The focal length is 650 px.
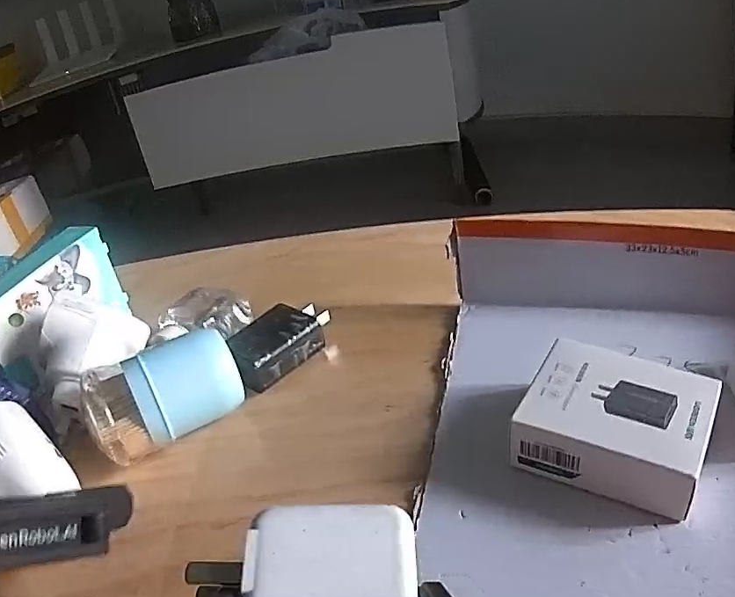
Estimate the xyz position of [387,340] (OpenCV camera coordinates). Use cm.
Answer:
(1.0, 2.2, 34.4)

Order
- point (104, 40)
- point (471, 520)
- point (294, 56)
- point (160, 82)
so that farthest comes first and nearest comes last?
point (104, 40) > point (160, 82) > point (294, 56) > point (471, 520)

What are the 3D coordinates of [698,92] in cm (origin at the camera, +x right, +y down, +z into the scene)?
(84.5, -57.3, 149.5)

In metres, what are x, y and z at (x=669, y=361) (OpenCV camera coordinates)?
(0.145, 0.024, 0.292)

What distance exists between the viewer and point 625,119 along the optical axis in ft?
5.094

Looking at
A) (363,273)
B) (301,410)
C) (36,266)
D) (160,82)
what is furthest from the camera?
(160,82)

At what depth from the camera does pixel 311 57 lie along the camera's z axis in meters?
1.100

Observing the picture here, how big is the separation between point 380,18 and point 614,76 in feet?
2.274

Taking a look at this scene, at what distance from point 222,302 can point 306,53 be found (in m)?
0.867

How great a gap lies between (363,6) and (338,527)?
1.243 metres

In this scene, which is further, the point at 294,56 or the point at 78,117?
the point at 78,117

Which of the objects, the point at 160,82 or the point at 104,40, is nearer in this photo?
the point at 160,82

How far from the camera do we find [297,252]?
1.468 ft

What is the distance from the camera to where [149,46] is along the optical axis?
1.350 m

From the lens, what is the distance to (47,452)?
9.75 inches

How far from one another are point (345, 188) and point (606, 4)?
2.579ft

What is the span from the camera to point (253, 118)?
116.6 centimetres

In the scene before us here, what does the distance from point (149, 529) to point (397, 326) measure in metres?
0.167

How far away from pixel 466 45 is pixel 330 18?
280 mm

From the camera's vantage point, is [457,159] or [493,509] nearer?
[493,509]

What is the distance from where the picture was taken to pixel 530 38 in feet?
4.863

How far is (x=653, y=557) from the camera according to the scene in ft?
0.672

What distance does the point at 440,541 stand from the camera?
22.8cm
